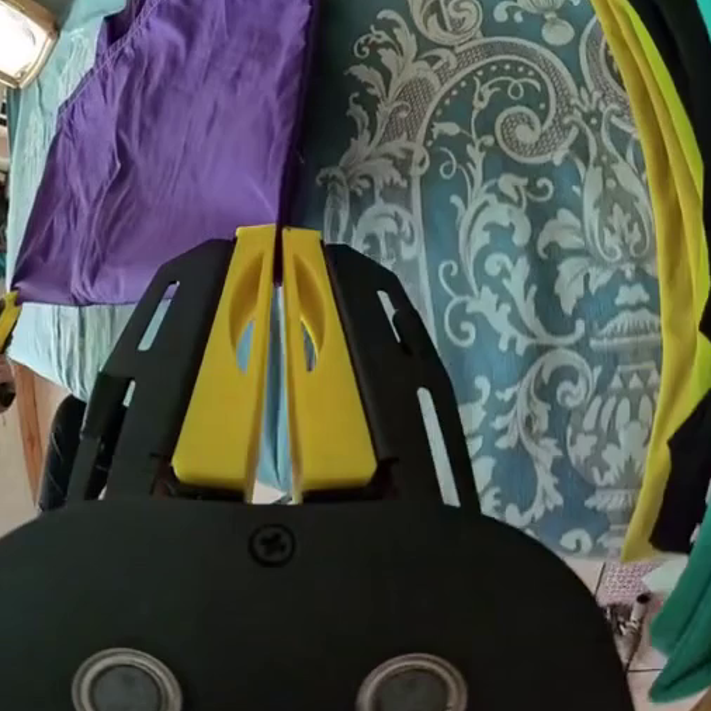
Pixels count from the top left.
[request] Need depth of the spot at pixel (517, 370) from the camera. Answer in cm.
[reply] approx. 22.3cm
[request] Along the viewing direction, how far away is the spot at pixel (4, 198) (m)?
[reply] approx. 1.786m
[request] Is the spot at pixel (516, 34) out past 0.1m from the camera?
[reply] yes
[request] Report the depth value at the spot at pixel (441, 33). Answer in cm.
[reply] approx. 20.4cm
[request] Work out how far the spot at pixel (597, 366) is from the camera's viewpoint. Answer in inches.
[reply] approx. 8.0in
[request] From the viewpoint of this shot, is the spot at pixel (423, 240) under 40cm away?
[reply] yes
